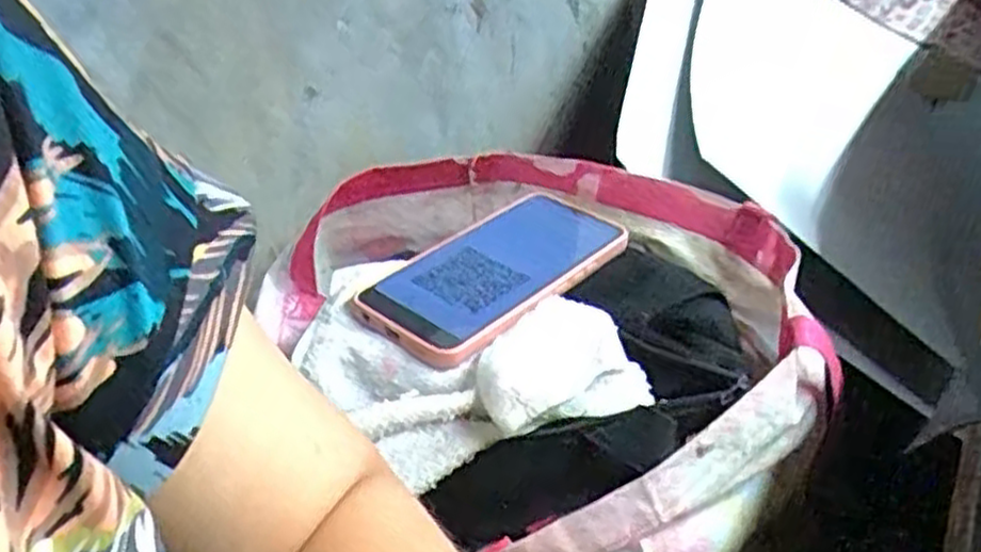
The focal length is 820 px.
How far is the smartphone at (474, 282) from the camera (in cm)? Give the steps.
Edge pixels: (393, 342), (595, 214)
True size across the view ≈ 13.9 cm
Size in pixels = sqrt((595 - 393)^2 + (342 - 214)^2) = 239 px
Depth = focal length * true size / size in pixels = 820 * 13.9 / 239 = 47.7 cm
